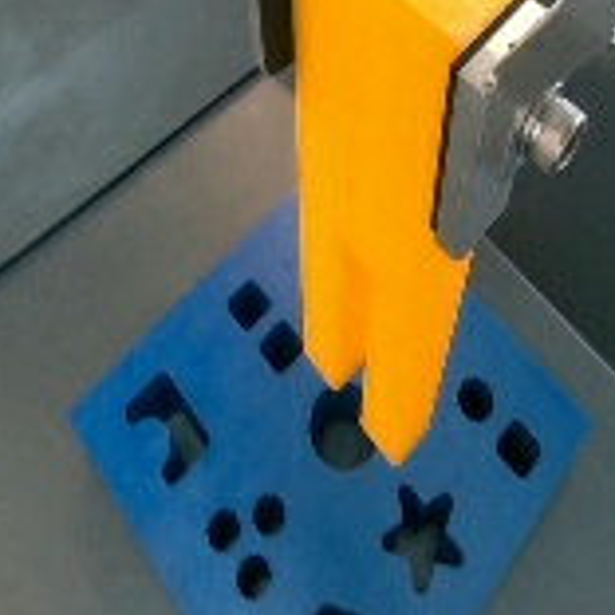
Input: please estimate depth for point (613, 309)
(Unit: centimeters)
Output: 42.1 cm.
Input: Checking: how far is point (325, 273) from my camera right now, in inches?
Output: 8.2 in.
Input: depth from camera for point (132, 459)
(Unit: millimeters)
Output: 374 mm.
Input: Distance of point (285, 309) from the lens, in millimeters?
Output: 408 mm.
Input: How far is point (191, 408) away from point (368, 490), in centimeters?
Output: 11.4 cm.
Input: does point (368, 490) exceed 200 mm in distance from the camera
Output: Yep.
